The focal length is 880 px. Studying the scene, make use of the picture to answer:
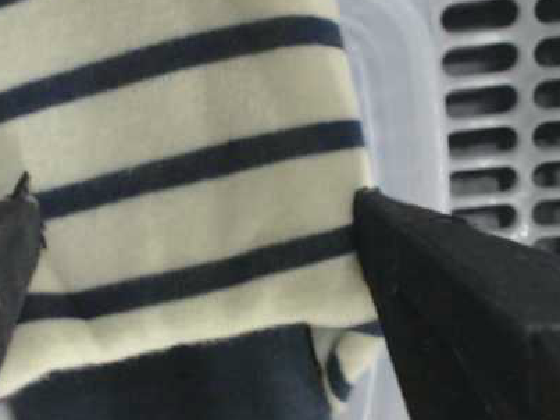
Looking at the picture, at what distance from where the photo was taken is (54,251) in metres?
0.14

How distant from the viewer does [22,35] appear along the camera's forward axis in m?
0.14

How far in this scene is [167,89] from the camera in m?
0.14

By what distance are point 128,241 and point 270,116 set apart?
0.03m

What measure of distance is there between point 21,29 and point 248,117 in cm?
3.9

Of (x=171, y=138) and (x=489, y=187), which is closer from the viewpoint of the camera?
(x=171, y=138)

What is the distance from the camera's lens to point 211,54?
0.450 feet

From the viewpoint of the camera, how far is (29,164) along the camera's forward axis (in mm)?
141

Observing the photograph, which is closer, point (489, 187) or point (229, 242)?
point (229, 242)

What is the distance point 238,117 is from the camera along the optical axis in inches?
5.47

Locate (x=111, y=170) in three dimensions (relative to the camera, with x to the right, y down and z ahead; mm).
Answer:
(-27, -6, 141)

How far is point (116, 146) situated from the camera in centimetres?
14.0

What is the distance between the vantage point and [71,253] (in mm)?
144

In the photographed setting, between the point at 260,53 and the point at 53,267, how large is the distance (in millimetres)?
49

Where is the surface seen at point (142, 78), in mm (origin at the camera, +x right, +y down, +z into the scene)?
(-22, -21, 138)

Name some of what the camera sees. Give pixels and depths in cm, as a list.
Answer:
- slipper [103,124]: 13.9 cm
